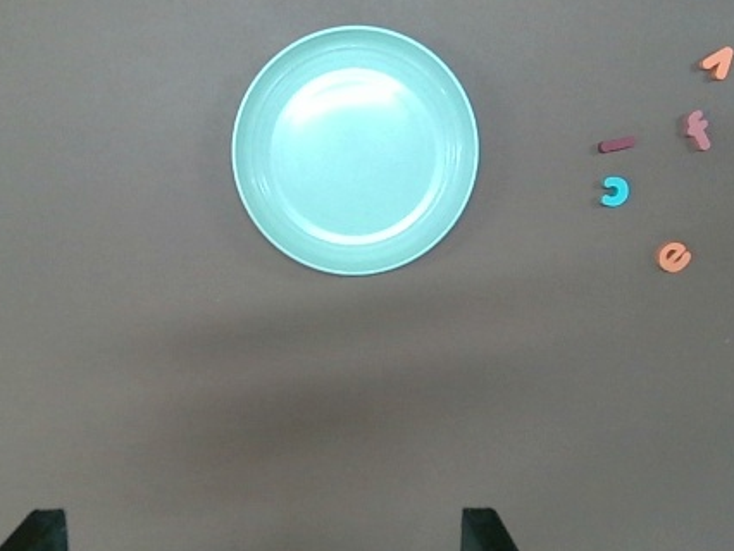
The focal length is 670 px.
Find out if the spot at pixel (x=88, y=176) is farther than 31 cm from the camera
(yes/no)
yes
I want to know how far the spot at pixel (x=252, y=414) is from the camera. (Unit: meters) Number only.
0.593
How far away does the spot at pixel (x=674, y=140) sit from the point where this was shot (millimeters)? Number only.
578
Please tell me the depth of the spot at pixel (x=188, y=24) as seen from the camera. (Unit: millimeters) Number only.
531
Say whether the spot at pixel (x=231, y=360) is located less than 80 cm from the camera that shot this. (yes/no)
yes
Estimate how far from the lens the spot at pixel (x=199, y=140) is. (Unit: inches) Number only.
21.6
